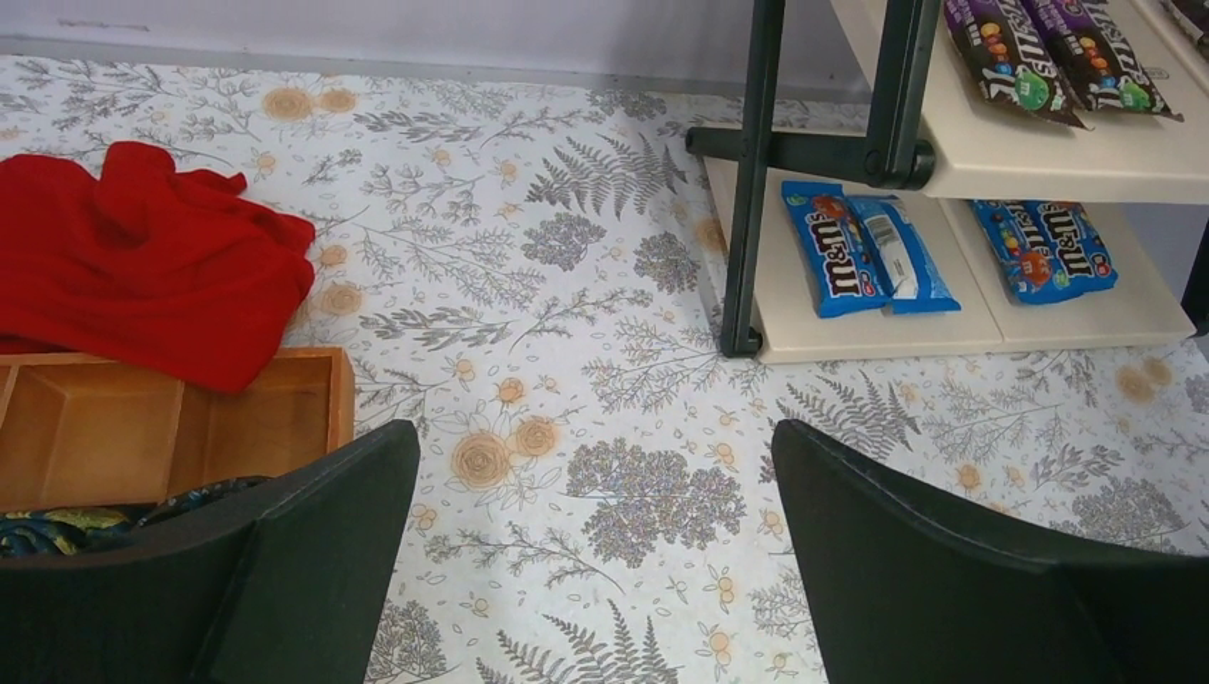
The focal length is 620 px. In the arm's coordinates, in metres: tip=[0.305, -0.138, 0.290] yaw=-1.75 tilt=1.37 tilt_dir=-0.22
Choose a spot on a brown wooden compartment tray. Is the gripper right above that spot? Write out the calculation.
Brown wooden compartment tray: pixel (119, 435)
Going straight down, the gripper lands at: (510, 578)
Offset right in the picture ≈ -0.247 m
Offset up in the picture ≈ 0.074 m
Picture right, in the arm's axes = (cos(yaw), sin(yaw)) = (cos(-1.75), sin(-1.75)) = (-0.178, -0.984)
Picture up, in the arm's axes = (-sin(yaw), cos(yaw)) = (0.984, -0.178)
Move = offset right · picture right + offset up · picture up = -0.247 · (-0.178, -0.984) + 0.074 · (0.984, -0.178) = (0.117, 0.230) m
Goal = tip + move = (0.305, -0.138) + (0.117, 0.230) = (0.422, 0.092) m
Length of the move = √(0.117² + 0.230²) = 0.258 m
Lined up (within 0.02 m)? 0.258 ≥ 0.02, so no
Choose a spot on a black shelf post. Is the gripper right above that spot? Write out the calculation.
Black shelf post: pixel (883, 160)
Going straight down, the gripper lands at: (510, 578)
Offset right in the picture ≈ 0.156 m
Offset up in the picture ≈ 0.176 m
Picture right, in the arm's axes = (cos(yaw), sin(yaw)) = (cos(-1.75), sin(-1.75)) = (-0.178, -0.984)
Picture up, in the arm's axes = (-sin(yaw), cos(yaw)) = (0.984, -0.178)
Move = offset right · picture right + offset up · picture up = 0.156 · (-0.178, -0.984) + 0.176 · (0.984, -0.178) = (0.145, -0.185) m
Goal = tip + move = (0.305, -0.138) + (0.145, -0.185) = (0.450, -0.323) m
Length of the move = √(0.145² + (-0.185)²) = 0.235 m
Lined up (within 0.02 m)? 0.235 ≥ 0.02, so no
